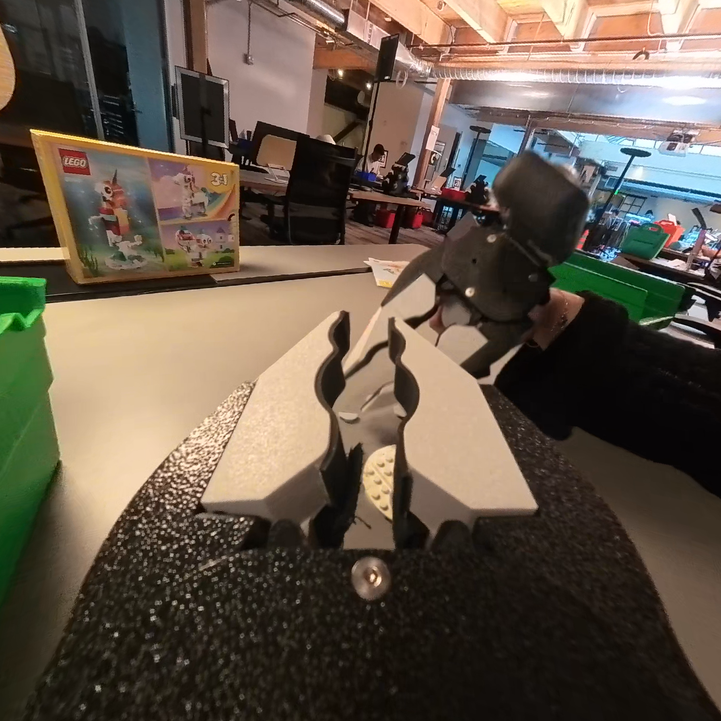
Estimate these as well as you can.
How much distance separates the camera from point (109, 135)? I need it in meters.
In camera coordinates, point (109, 135) has a depth of 4.722 m.
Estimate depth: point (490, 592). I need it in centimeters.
Looking through the camera, point (490, 592) is about 4.9 cm away.
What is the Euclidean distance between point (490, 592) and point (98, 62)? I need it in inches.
The Euclidean distance from point (490, 592) to point (98, 62) measures 265.8 in.
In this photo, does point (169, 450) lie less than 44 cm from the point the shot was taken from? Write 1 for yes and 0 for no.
1
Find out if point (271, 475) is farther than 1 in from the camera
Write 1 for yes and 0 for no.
1
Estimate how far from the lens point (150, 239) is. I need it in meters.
Point (150, 239) lies at roughly 0.387 m from the camera.
